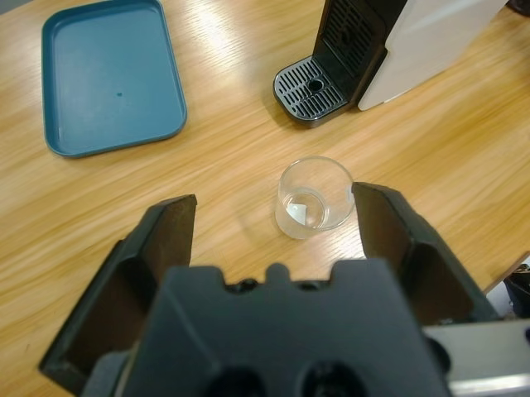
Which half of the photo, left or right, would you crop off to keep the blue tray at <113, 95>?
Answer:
right
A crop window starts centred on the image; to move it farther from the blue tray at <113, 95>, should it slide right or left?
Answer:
right
